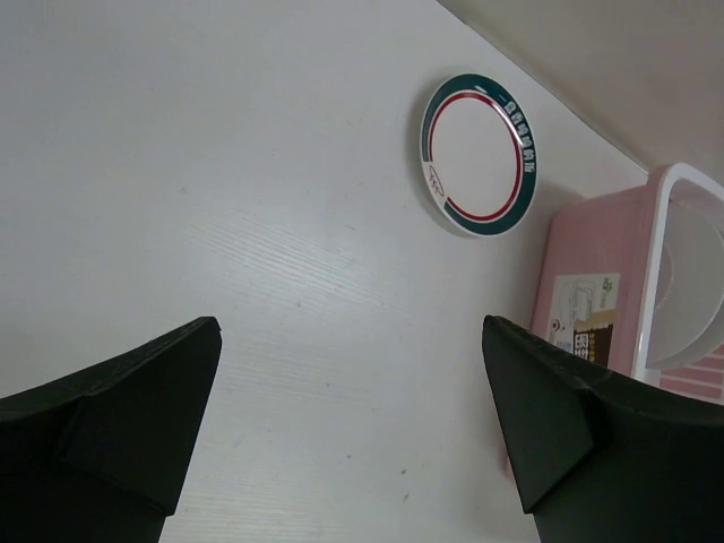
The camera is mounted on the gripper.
- Sharing only one half of the picture, left or right, which half would mostly show the plate at pixel (x=479, y=158)?
= right
- For someone looking through this camera's viewfinder, is the plate at pixel (x=479, y=158) on their left or right?
= right
